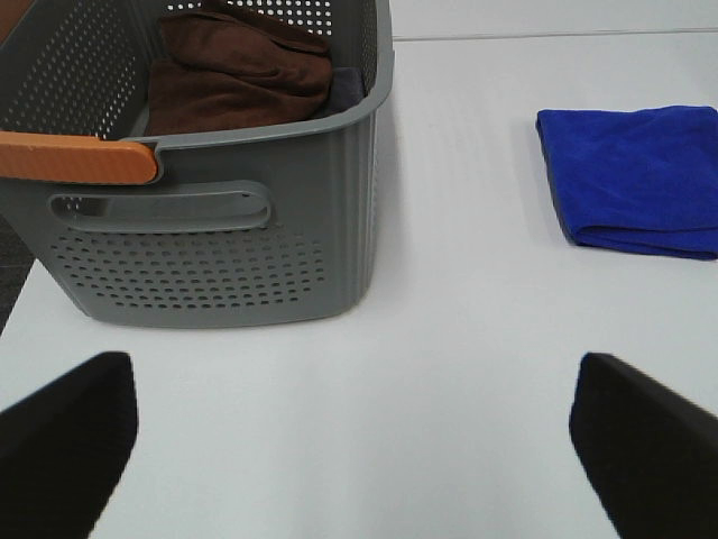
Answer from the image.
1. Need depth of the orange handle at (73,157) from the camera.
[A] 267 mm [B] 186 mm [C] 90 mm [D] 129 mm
[A] 267 mm
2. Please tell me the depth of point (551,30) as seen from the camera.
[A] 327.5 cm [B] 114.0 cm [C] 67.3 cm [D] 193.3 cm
[C] 67.3 cm
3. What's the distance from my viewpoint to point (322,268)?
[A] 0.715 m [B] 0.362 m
[B] 0.362 m
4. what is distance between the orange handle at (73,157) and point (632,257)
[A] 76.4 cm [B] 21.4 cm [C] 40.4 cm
[C] 40.4 cm
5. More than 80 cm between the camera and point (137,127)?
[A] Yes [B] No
[B] No
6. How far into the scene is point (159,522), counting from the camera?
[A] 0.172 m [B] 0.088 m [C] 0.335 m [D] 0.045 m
[C] 0.335 m
